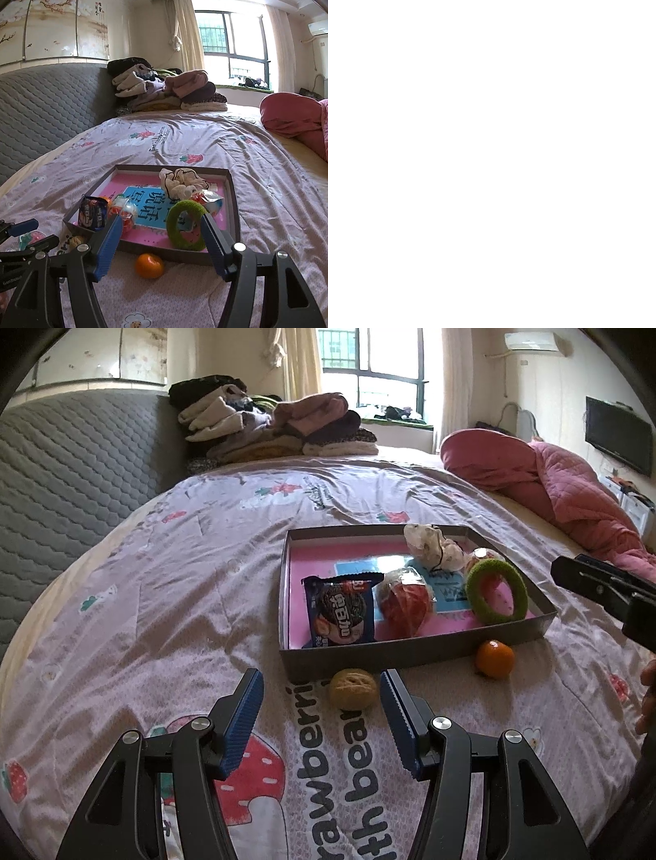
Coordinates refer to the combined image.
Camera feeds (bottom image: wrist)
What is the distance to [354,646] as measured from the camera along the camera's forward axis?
0.18 m

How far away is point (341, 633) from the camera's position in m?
0.20

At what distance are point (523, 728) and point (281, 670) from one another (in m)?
0.22

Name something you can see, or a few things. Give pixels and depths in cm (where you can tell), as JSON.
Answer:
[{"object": "shallow grey box", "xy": [410, 651], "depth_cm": 19.1}, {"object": "dark cookie packet", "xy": [339, 612], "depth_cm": 20.2}, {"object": "green ring", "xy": [496, 592]}, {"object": "walnut", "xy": [353, 690], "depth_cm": 16.7}, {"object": "orange", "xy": [495, 659], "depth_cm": 17.3}, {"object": "grey headboard", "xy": [74, 450]}]

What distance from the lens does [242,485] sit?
0.62 metres

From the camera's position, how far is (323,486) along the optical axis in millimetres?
582

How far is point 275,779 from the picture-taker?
13.5 centimetres

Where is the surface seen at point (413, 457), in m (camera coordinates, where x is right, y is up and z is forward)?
(0.461, 0.780, 1.076)

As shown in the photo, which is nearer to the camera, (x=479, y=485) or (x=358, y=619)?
(x=358, y=619)

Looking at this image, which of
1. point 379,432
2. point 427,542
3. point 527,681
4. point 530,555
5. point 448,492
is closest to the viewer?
point 527,681

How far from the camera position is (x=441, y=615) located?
24.7 centimetres

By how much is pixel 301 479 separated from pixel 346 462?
251 millimetres

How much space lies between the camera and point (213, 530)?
418 millimetres

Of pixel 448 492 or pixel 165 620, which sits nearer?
pixel 165 620

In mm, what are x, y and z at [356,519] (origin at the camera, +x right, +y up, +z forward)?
(61, 166, 445)

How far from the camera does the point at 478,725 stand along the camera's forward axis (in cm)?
15.3

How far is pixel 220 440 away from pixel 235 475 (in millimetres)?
541

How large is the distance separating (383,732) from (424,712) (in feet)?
0.31
